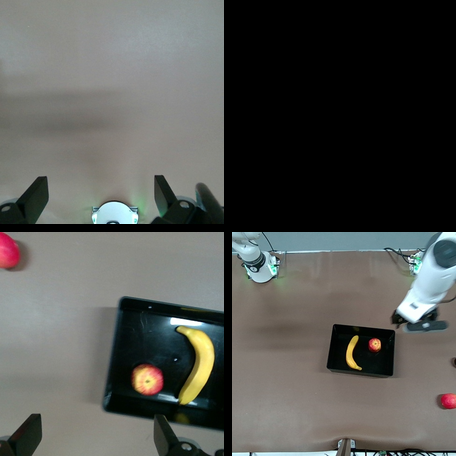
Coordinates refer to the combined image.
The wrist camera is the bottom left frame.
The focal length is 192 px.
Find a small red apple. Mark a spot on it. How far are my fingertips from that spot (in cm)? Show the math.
Where the fingertips would meet: at (97, 424), depth ≈ 16.4 cm
Small red apple: at (147, 379), depth ≈ 42.2 cm
Forward = object depth - fingertip depth = 42.2 - 16.4 = 25.8 cm
Right of the fingertips ≈ 9.4 cm
Down from the fingertips ≈ -0.3 cm
Straight-line distance = √(forward² + right² + down²) = √(25.8² + 9.4² + (-0.3)²) = 27.5 cm
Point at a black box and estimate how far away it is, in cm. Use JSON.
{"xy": [122, 355], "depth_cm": 48.4}
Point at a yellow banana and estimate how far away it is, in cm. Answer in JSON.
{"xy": [199, 365], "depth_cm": 43.9}
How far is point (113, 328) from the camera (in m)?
0.478
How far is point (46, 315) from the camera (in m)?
0.484
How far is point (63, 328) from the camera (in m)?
0.486
